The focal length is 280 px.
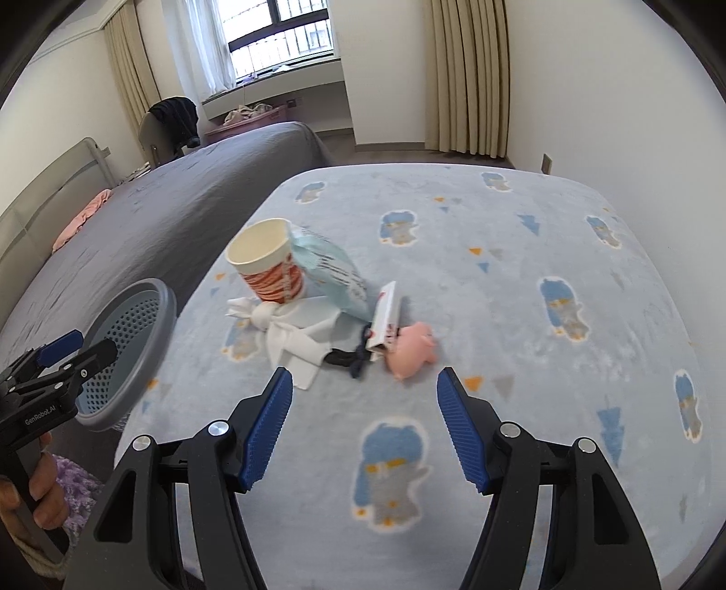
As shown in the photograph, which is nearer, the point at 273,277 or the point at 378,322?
the point at 378,322

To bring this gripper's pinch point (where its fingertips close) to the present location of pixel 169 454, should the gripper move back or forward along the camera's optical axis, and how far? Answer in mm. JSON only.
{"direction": "back", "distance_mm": 64}

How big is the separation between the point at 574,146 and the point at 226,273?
41.61 inches

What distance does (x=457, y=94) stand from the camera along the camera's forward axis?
47.71 inches

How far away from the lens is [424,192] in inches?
16.62

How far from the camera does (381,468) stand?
0.182 m

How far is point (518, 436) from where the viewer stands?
0.225 ft

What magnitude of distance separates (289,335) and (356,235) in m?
0.177

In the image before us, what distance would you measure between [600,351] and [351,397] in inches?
9.81

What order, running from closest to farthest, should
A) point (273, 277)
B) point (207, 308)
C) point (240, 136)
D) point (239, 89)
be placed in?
point (273, 277)
point (207, 308)
point (240, 136)
point (239, 89)

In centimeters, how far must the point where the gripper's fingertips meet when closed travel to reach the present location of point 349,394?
10.2

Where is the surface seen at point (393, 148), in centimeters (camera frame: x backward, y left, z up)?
(-173.0, -20.3, 114.5)

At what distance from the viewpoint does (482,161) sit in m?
1.475

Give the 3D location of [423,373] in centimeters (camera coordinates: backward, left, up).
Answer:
(-22.8, -4.9, -5.3)

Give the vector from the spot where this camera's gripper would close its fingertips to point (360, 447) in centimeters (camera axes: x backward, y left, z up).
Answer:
(-6.5, 0.4, -6.8)

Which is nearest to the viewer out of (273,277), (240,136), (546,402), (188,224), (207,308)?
(546,402)

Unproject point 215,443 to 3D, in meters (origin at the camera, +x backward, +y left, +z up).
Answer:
(-0.066, 0.043, -0.038)

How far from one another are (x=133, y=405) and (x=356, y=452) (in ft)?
0.888

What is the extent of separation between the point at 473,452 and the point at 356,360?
0.542 feet

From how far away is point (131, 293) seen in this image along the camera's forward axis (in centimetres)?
36.9

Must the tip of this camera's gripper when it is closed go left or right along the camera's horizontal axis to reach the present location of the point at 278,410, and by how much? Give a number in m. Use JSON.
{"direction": "left", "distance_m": 0.033}

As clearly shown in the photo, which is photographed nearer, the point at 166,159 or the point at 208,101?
the point at 166,159

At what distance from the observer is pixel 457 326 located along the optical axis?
0.252 metres

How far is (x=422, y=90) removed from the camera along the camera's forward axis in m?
1.347

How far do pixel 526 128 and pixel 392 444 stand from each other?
5.035 ft

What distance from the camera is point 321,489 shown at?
6.92 inches
